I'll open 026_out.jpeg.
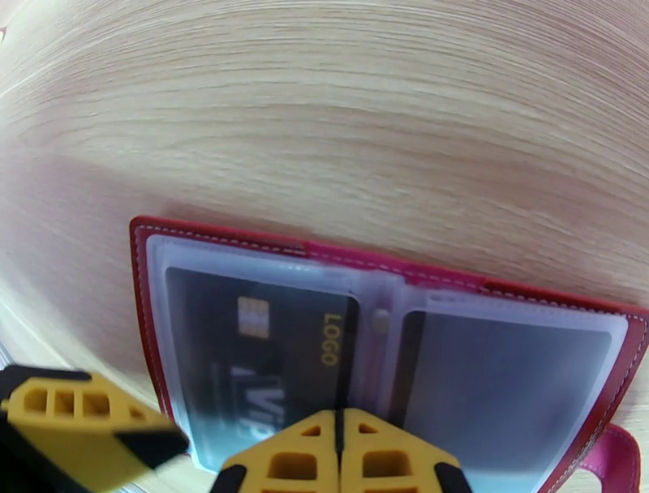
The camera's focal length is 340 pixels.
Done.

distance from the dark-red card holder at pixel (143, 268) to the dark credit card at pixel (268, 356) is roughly 1.9 inches
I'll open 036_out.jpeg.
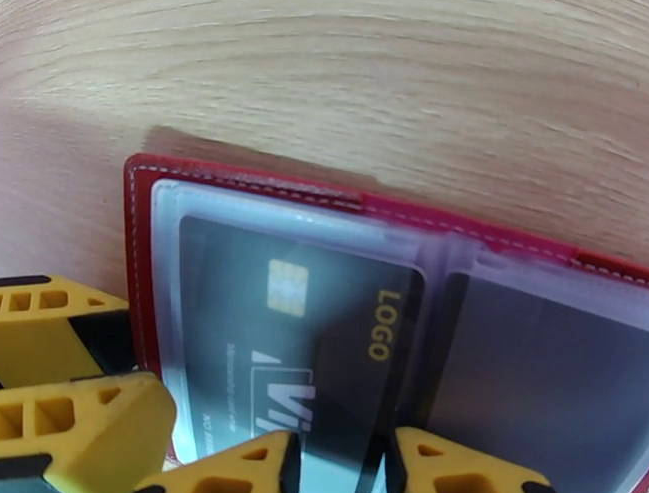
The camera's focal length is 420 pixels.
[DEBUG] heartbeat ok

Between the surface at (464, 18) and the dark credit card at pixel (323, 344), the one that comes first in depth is the surface at (464, 18).
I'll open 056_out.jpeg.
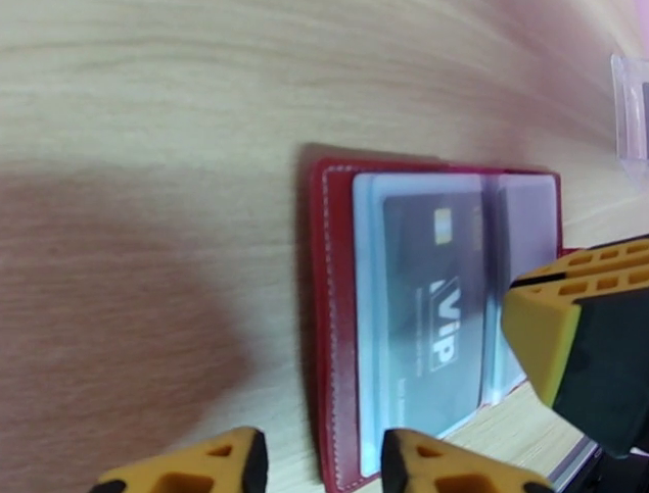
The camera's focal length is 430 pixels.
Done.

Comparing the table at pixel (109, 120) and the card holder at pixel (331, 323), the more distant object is the card holder.
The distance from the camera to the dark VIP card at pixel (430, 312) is 5.2 inches.
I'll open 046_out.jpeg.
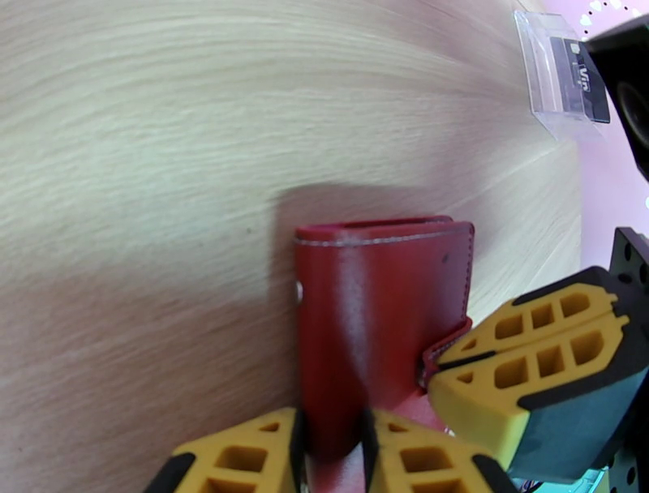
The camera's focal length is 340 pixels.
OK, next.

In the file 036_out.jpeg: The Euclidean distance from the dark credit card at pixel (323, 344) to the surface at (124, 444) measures 1.9 inches.
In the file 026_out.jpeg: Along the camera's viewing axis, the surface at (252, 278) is 3.3 inches out.
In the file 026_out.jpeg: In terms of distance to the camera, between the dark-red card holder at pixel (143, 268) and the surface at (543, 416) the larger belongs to the dark-red card holder at pixel (143, 268).
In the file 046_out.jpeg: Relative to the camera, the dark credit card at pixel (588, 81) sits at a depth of 8.1 inches.
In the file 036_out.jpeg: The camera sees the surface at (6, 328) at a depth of 3.5 inches.
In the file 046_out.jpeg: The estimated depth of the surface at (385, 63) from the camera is 4.1 inches.
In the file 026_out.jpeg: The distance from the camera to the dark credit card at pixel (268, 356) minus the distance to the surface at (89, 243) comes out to -1.0 inches.
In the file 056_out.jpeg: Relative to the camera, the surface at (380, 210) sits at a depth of 4.6 inches.
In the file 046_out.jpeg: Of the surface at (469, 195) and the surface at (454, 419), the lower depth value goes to the surface at (454, 419).
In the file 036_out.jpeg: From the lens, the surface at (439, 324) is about 3.1 inches away.
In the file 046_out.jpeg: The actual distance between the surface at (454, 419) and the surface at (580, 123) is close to 10.4 inches.
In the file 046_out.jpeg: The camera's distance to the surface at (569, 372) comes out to 2.5 inches.
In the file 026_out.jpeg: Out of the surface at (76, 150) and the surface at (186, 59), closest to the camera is the surface at (186, 59).
